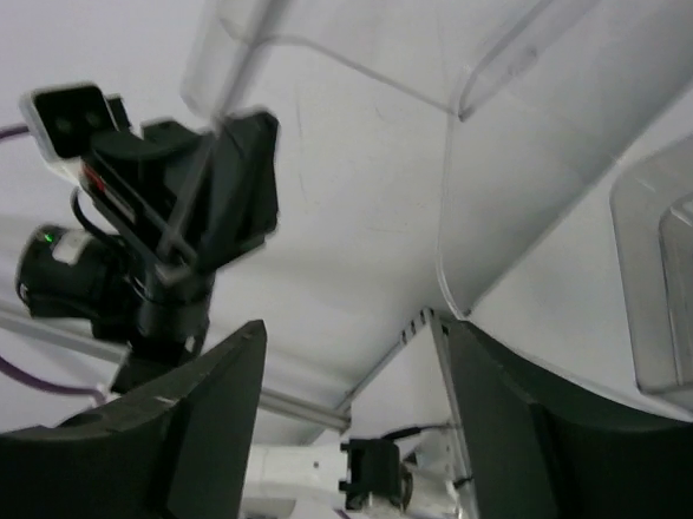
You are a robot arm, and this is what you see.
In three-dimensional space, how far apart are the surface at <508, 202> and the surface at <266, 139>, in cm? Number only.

57.4

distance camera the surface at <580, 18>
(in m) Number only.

0.567

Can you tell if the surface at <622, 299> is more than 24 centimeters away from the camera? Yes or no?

yes

